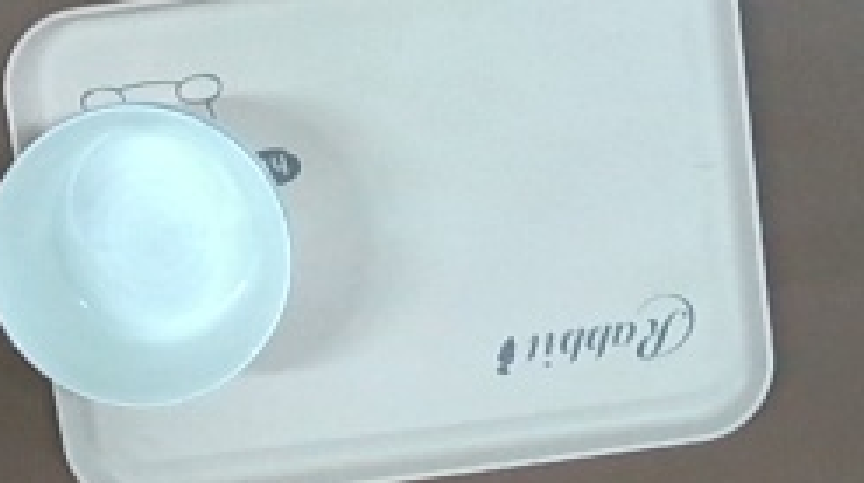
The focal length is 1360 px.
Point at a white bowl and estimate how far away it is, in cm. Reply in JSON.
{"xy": [138, 229], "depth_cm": 56.3}
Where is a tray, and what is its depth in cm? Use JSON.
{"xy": [508, 145], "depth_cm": 57.4}
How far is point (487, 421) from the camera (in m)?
0.588
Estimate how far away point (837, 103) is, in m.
0.571
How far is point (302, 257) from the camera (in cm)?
58.1
